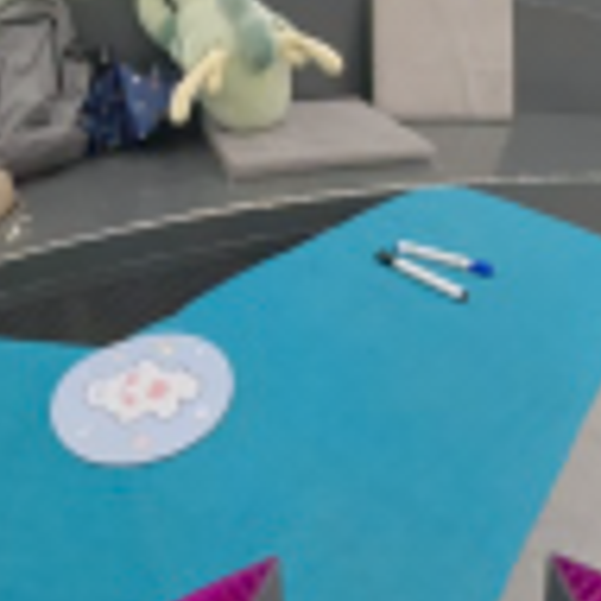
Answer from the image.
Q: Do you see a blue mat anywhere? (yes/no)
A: yes
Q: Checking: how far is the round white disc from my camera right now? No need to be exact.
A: 0.54 metres
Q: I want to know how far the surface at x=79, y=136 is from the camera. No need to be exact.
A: 1.16 metres
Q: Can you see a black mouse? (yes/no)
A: no
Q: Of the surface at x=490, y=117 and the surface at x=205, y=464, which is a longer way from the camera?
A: the surface at x=490, y=117
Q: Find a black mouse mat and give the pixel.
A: The camera can't see the black mouse mat from here.
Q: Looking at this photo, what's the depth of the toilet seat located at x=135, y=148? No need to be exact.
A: I can't see the toilet seat here.
